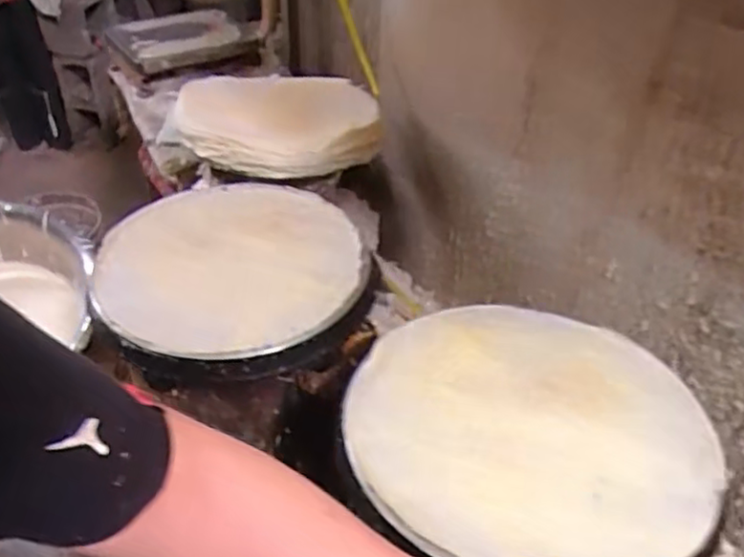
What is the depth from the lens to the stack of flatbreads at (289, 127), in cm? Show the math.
Edge pixels: (171, 121), (381, 121)
True size across the line of sight ≈ 38.0 cm
Size in the image = 381 - 171 = 210 px
Focal length ≈ 680 px
Distance from the camera = focal length × true size / size in the image = 680 × 38.0 / 210 = 123.0 cm
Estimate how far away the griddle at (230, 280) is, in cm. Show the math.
Edge pixels: (91, 278), (372, 278)
True size across the line of sight ≈ 40.1 cm
Size in the image = 372 - 91 = 281 px
Distance from the camera = focal length × true size / size in the image = 680 × 40.1 / 281 = 97.0 cm
